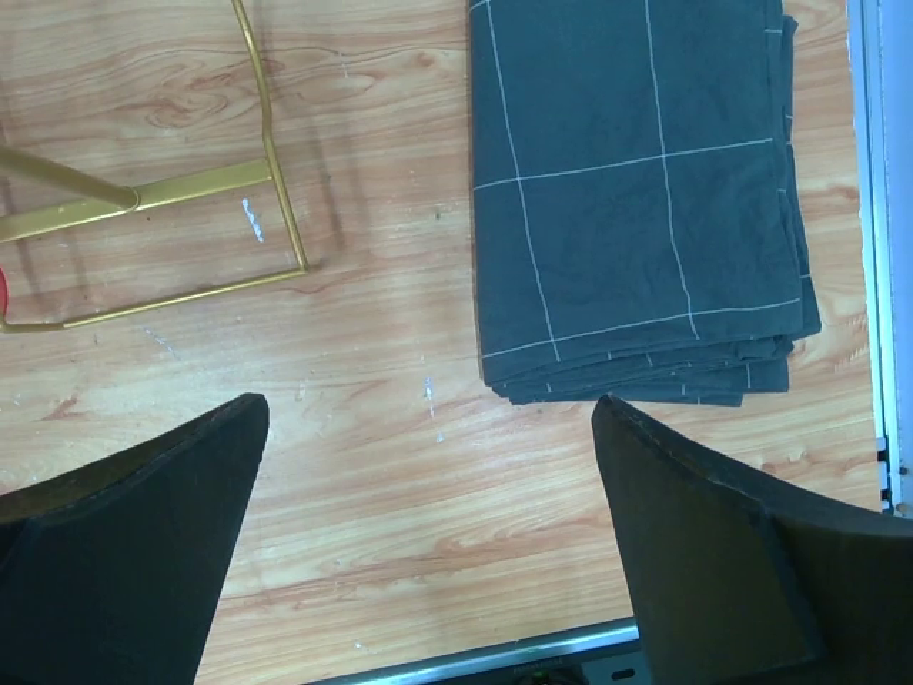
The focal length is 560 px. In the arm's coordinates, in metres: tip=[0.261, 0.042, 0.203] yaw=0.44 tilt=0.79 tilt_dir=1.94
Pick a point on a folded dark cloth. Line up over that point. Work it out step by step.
Folded dark cloth: pixel (642, 186)
Where the gripper would land: (417, 345)
Error right in the image ≈ 0.128 m
Error up in the image ≈ 0.093 m
Image right, in the arm's axes = (cos(yaw), sin(yaw)) = (cos(0.44), sin(0.44)) = (0.905, 0.426)
Image up, in the arm's axes = (-sin(yaw), cos(yaw)) = (-0.426, 0.905)
Move = error right × image right + error up × image up = 0.128 × (0.905, 0.426) + 0.093 × (-0.426, 0.905) = (0.076, 0.139) m
Target = tip + move = (0.261, 0.042) + (0.076, 0.139) = (0.337, 0.181) m
Distance to move = √(0.076² + 0.139²) = 0.158 m
Lined up before moving (within 0.02 m)? 0.158 ≥ 0.02, so no
